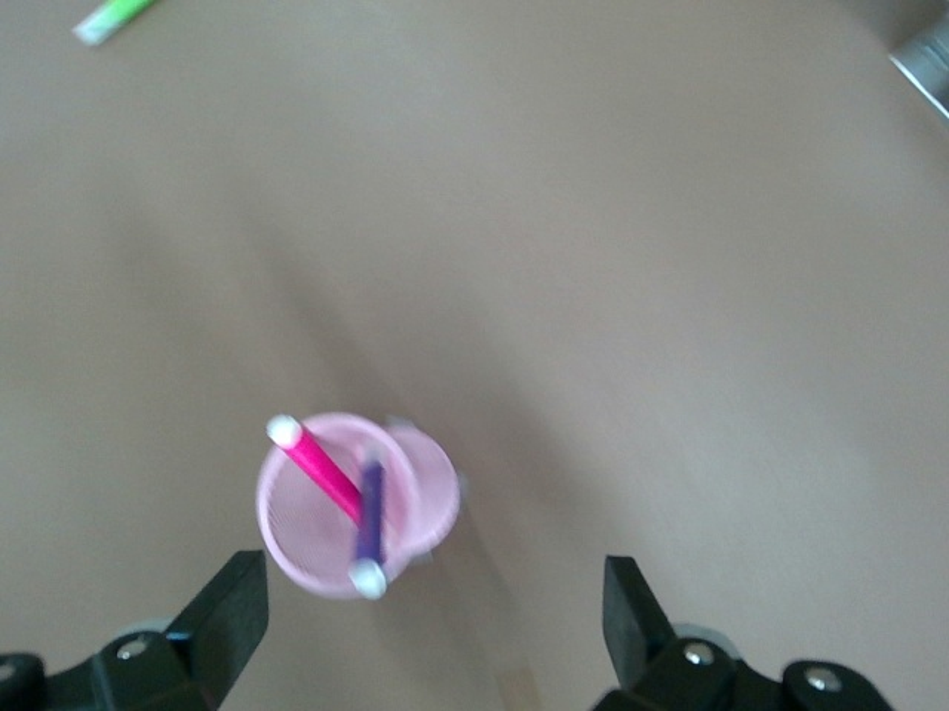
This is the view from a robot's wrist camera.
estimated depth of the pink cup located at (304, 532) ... 30 cm
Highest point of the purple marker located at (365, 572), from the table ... 11 cm
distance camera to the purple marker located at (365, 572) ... 27 cm
